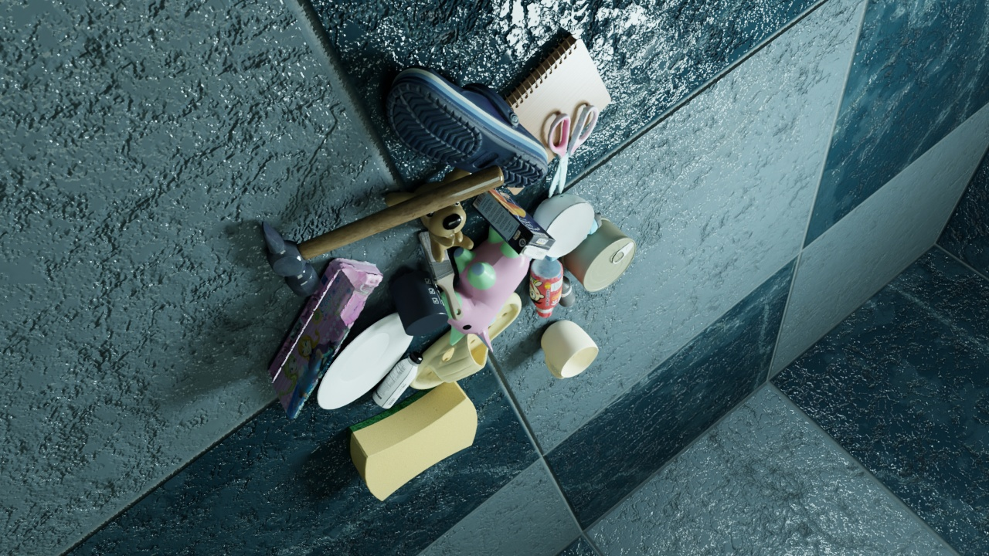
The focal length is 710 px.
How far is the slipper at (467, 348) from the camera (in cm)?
131.1
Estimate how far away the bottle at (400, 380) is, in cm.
126.2
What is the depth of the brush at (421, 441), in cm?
139.9
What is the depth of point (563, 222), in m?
1.175
